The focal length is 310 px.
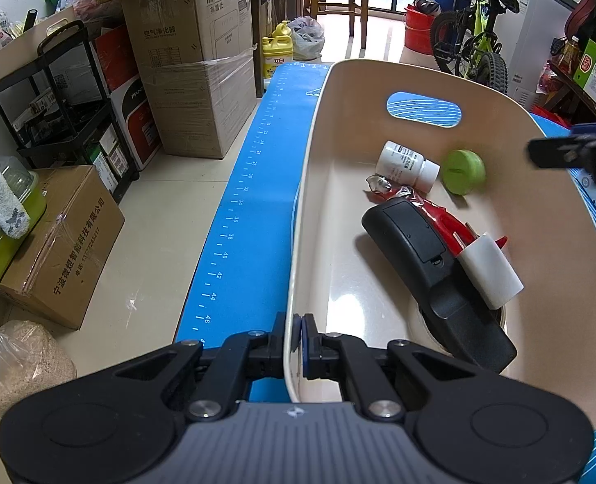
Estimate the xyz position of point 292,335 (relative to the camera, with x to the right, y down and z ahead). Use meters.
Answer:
(-0.002, 0.032, 0.102)

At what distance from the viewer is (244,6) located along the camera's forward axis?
80.2 cm

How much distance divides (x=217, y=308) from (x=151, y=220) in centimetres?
74.9

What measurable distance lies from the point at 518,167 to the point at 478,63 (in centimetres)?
70.8

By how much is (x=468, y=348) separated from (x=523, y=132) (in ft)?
0.679

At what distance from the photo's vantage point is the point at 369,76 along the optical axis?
0.253 meters

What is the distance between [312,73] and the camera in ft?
1.512

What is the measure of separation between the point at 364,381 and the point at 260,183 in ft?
0.859

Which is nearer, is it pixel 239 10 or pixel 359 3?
pixel 239 10

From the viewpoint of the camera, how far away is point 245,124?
44.28 inches

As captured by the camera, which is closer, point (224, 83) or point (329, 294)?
point (329, 294)

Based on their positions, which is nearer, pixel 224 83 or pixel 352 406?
pixel 352 406

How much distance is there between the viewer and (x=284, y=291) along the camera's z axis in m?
0.240

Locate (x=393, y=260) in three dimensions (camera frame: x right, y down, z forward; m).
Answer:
(0.073, 0.014, 0.225)

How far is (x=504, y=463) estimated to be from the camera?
35 mm

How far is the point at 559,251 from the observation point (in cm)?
17.0

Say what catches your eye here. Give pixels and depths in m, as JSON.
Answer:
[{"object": "beige basket", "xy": [554, 290], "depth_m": 0.168}, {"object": "black shelf rack", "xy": [62, 114], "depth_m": 0.604}, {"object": "white pill bottle", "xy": [407, 165], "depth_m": 0.278}, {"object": "blue mat", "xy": [235, 233], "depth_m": 0.270}, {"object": "green round tin", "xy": [463, 176], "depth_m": 0.281}, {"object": "white block", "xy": [491, 272], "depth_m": 0.181}]

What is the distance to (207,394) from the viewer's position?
0.061 meters
